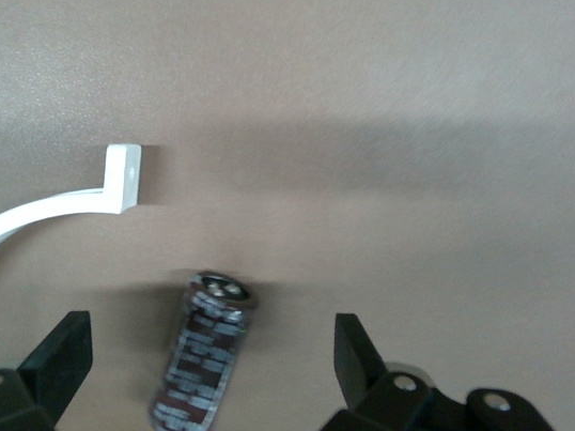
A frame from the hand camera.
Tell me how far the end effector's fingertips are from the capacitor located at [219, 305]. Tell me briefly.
Distance from the claw tips to the capacitor located at [219, 305] is estimated at 0.7 in.
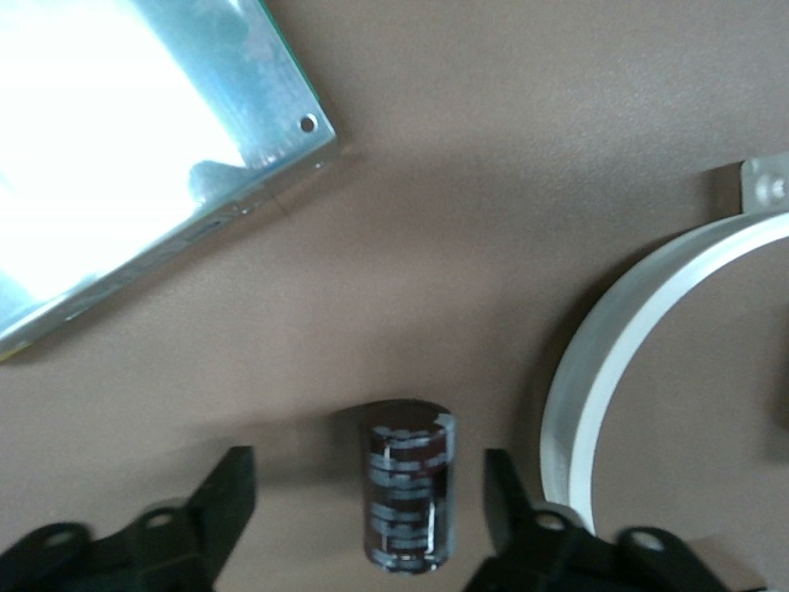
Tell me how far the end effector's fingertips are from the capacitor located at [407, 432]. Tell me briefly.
Distance from the claw tips to the capacitor located at [407, 432] is estimated at 1.5 in.
